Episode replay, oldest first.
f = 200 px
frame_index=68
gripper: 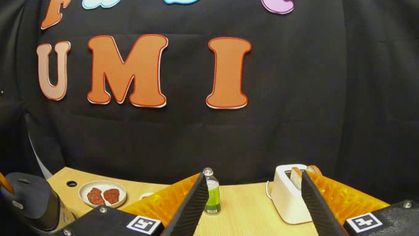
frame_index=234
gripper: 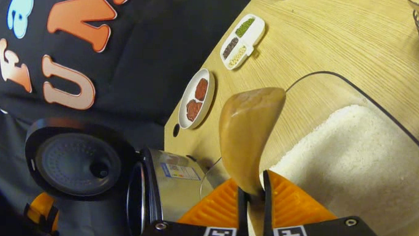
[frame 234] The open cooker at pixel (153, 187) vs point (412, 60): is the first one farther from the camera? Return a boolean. True
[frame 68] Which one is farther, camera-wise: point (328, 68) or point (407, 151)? Point (328, 68)
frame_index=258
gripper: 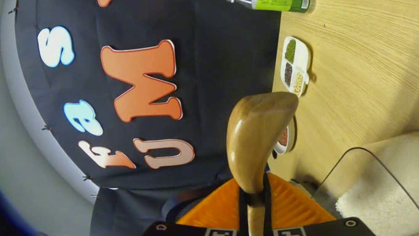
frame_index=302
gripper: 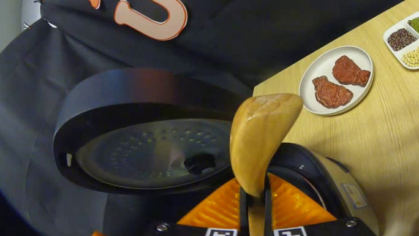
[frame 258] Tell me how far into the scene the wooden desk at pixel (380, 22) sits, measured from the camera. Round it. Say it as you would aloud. Seventeen centimetres
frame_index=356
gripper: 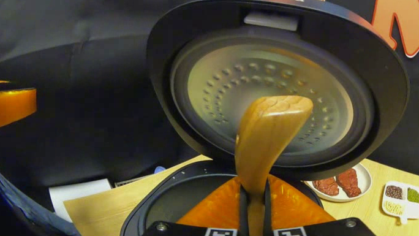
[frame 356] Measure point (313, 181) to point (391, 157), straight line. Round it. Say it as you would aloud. Thirty-five centimetres
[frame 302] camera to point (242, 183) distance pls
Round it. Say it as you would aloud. Twelve centimetres
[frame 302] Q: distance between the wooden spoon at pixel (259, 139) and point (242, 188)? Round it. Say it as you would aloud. Five centimetres
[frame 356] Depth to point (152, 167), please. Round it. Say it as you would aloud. One hundred ten centimetres
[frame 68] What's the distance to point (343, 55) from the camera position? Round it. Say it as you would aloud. Seventy-two centimetres
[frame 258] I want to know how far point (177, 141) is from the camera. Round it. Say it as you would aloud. Eighty-nine centimetres
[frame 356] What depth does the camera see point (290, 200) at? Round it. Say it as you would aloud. Ten centimetres
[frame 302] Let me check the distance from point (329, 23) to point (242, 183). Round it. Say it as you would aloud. Fifty-eight centimetres
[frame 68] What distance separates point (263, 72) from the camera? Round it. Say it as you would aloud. Seventy-four centimetres
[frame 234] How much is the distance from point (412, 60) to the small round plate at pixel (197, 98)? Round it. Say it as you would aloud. Fifty-five centimetres
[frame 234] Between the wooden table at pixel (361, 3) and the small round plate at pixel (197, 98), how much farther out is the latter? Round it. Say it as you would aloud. Forty-three centimetres
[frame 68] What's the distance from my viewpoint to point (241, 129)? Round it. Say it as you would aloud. Seventy-eight centimetres
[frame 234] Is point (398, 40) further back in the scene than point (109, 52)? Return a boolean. False
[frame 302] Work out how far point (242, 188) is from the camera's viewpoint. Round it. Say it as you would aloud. Twelve centimetres
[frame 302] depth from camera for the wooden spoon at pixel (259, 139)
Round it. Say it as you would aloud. Ten centimetres
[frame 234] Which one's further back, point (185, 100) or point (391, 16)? Point (185, 100)
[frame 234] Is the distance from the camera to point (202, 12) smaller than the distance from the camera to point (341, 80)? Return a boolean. False
